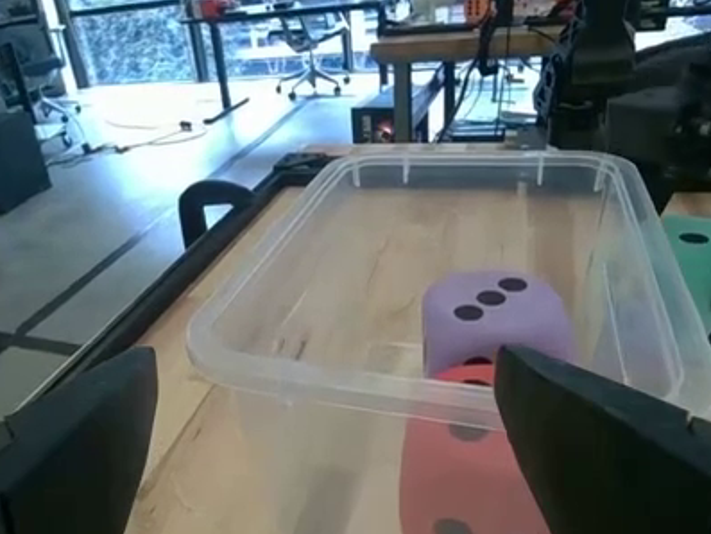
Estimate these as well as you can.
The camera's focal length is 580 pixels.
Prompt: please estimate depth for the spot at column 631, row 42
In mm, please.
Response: Roughly 624 millimetres.

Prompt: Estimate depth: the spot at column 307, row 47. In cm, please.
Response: Roughly 487.7 centimetres.

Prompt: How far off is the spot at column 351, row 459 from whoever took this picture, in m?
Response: Roughly 0.237 metres.

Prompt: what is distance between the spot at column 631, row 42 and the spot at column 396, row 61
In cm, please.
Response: Roughly 140.4 centimetres.

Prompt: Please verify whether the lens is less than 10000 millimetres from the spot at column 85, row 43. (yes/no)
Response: Yes.

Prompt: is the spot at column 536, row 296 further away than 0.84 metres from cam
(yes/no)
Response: No.

